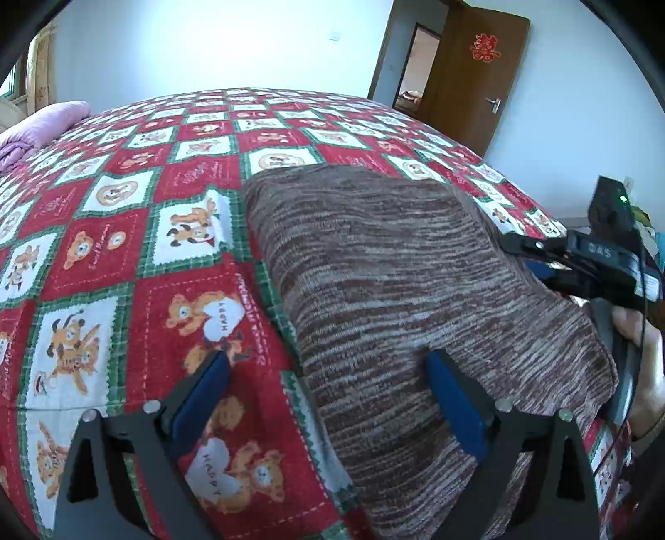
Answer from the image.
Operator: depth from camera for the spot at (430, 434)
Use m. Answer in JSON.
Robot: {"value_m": 0.089}
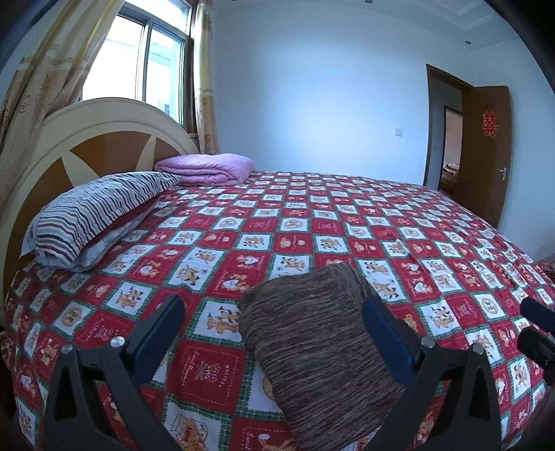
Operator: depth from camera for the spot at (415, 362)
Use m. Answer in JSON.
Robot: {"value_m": 0.055}
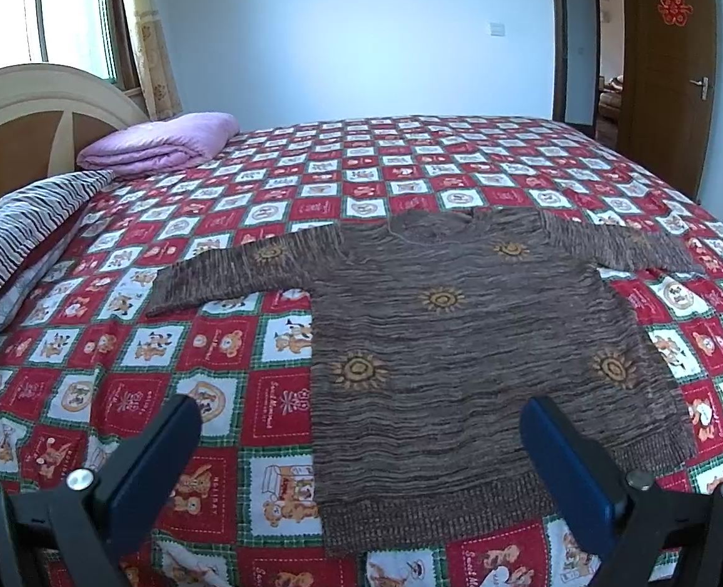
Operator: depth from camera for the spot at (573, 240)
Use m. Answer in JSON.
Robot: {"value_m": 0.497}
